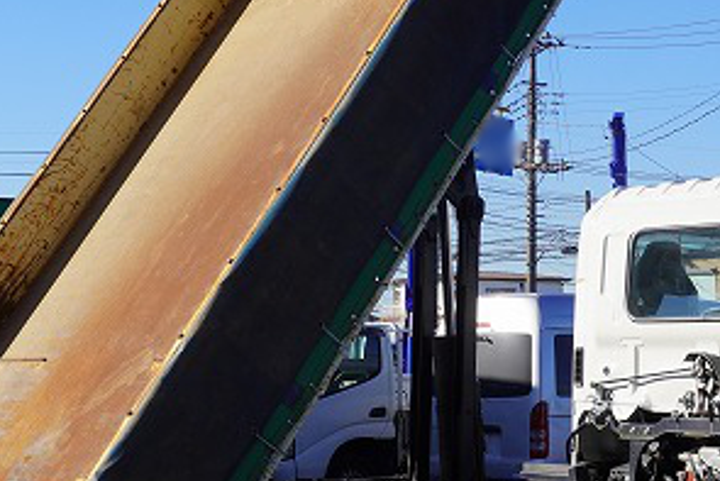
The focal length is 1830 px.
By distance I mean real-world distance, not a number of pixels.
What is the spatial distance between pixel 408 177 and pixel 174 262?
1018mm

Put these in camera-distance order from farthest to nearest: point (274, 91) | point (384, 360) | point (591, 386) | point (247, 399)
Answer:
point (384, 360) > point (591, 386) > point (274, 91) > point (247, 399)

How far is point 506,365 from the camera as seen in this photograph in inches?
771

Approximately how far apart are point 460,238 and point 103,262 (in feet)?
4.93

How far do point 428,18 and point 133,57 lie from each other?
173cm

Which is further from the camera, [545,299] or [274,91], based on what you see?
[545,299]

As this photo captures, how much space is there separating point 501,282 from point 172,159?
169 feet

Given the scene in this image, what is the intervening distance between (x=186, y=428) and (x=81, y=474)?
599mm

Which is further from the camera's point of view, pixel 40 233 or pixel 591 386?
pixel 591 386

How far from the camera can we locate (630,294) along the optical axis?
1002cm

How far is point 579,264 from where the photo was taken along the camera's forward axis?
10.5 m

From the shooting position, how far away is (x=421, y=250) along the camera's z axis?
7.83 meters

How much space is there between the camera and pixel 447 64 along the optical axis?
22.3 ft

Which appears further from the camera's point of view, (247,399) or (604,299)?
(604,299)

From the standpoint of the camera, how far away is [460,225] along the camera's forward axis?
304 inches

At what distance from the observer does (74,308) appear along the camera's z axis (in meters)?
7.49

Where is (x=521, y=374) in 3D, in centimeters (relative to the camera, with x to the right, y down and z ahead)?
(170, 142, 1951)

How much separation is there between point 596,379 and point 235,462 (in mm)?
4281

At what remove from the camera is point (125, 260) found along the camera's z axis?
7392 mm

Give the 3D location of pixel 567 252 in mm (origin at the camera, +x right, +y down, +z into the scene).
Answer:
(7060, 426, 63091)

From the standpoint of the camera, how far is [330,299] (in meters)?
6.47

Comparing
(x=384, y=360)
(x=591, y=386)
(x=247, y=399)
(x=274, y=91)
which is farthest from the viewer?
(x=384, y=360)

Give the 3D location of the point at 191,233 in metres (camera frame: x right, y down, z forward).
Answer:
(-0.66, -0.03, 7.10)
